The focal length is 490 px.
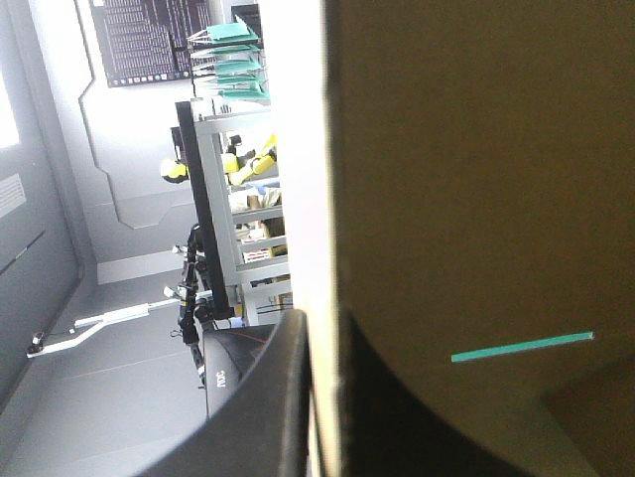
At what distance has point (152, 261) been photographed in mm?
4457

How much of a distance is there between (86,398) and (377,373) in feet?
13.015

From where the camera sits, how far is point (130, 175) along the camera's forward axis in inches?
164.77

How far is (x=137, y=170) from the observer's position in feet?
13.731

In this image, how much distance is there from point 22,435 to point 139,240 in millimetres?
1708

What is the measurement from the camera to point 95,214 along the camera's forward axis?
4249 mm

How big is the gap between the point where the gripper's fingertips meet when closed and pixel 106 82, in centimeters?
431.2

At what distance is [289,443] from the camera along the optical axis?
6.6 cm

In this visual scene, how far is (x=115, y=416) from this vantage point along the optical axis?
10.982 feet

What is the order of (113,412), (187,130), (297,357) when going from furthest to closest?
(113,412), (187,130), (297,357)

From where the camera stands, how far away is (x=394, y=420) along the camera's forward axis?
71 mm

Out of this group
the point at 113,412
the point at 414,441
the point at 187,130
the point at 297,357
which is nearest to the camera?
the point at 414,441

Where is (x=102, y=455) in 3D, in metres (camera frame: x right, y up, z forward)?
(-1.322, -1.517, 3.114)

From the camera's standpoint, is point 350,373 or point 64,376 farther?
point 64,376

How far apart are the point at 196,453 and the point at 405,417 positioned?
0.029 m

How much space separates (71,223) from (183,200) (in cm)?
93.4

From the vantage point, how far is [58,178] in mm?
4076

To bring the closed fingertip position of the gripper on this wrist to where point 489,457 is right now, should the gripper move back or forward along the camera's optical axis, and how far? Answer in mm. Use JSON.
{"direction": "back", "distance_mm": 59}

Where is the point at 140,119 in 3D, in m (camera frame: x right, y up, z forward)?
(-1.430, 0.782, 4.083)

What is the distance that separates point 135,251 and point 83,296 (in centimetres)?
58.9

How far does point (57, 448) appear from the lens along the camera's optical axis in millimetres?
3163

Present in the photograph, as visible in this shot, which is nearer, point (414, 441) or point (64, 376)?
point (414, 441)

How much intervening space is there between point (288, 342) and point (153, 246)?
15.021ft

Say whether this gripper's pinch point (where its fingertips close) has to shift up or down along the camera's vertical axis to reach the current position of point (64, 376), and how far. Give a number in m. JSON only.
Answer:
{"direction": "down", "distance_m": 1.167}

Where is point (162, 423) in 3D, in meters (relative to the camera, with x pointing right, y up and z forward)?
(-1.005, -1.396, 3.294)

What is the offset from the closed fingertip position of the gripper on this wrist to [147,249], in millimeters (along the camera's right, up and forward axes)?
(-1496, -291, 4315)

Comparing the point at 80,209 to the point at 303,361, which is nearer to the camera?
the point at 303,361
